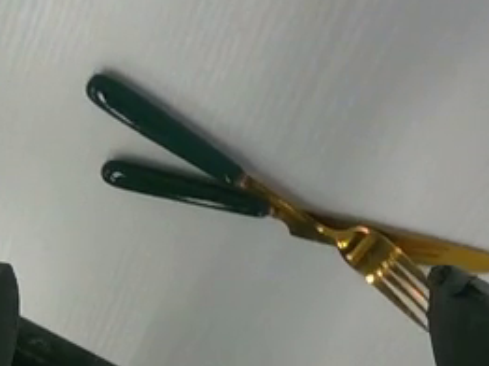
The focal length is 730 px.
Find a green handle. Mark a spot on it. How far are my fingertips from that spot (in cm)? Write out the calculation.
Where the fingertips would meet: at (220, 275), depth ≈ 14.9 cm
Green handle: at (127, 105), depth ≈ 32.9 cm
Forward = object depth - fingertip depth = 32.9 - 14.9 = 18.0 cm
Right of the fingertips ≈ -4.4 cm
Down from the fingertips ≈ -5.6 cm
Straight-line distance = sqrt(forward^2 + right^2 + down^2) = sqrt(18.0^2 + (-4.4)^2 + (-5.6)^2) = 19.4 cm
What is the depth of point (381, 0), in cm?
29.0
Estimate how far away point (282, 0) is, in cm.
29.9
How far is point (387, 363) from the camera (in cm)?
36.7
